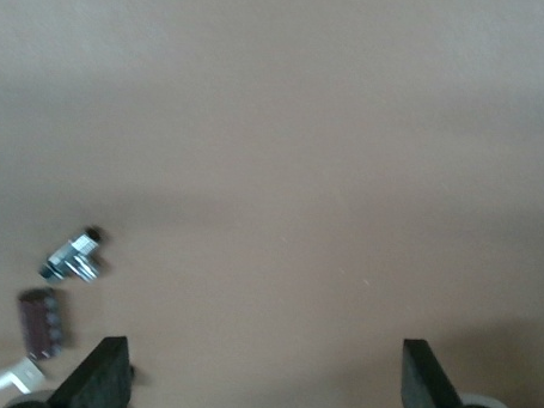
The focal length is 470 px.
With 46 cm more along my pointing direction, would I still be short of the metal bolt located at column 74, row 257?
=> no
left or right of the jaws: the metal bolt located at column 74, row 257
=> left
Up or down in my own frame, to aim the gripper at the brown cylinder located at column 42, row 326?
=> down
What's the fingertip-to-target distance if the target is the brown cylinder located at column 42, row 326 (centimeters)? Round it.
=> 34 cm
